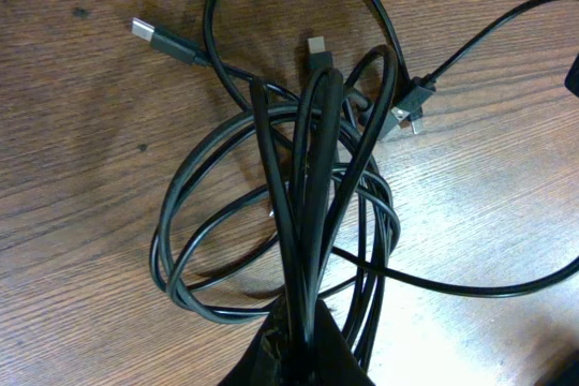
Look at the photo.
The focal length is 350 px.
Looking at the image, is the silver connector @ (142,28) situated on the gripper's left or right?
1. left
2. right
1.
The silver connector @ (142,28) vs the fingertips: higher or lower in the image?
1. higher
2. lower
1.
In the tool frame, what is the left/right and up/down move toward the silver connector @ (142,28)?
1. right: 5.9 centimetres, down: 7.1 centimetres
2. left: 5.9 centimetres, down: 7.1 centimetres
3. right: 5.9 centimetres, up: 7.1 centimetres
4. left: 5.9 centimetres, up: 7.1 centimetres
4.
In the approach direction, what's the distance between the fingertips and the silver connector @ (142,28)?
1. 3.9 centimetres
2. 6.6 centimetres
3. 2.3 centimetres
2.
